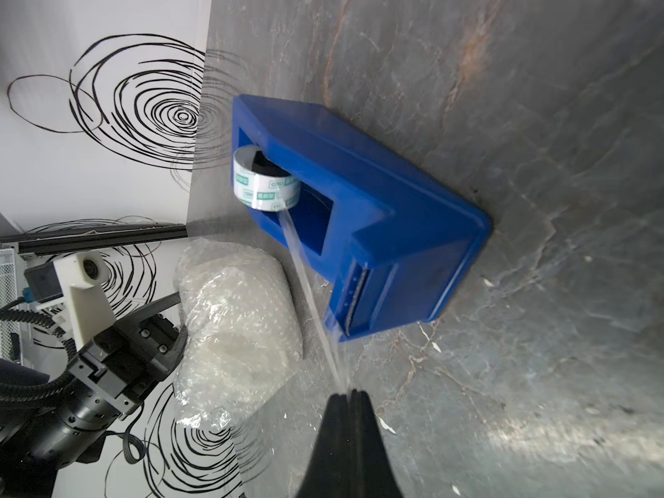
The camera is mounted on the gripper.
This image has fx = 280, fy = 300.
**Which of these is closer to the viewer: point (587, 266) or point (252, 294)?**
Closer: point (587, 266)

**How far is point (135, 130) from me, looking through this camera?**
Its depth is about 590 millimeters.

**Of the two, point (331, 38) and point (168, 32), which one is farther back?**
Point (168, 32) is further.

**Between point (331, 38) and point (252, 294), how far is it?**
It comes to 178 millimeters.

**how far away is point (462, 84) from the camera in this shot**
The camera is 120 millimeters from point (462, 84).

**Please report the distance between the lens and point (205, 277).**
Maybe 244 millimeters.

